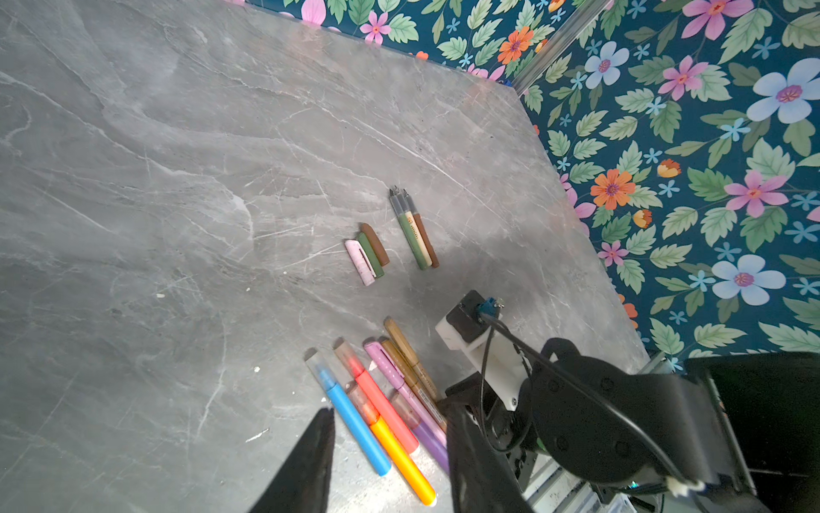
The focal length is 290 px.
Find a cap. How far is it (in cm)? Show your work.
Position in the image: (357, 396)
Edge pixels: (351, 387), (375, 422)
Apparent size = √((375 - 351)² + (422 - 387)²) = 42 px
Real size ≈ 4.1 cm
Depth = focal length · real size / apparent size = 290 · 4.1 / 42 = 28.3 cm
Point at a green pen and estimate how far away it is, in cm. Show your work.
Position in the image: (394, 191)
Edge pixels: (391, 188), (423, 269)
Apparent size = √((423 - 391)² + (269 - 188)²) = 87 px
Real size ≈ 12.2 cm
Depth = focal length · real size / apparent size = 290 · 12.2 / 87 = 40.7 cm
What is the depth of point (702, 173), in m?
0.57
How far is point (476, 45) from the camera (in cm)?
67.1
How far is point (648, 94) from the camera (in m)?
0.61
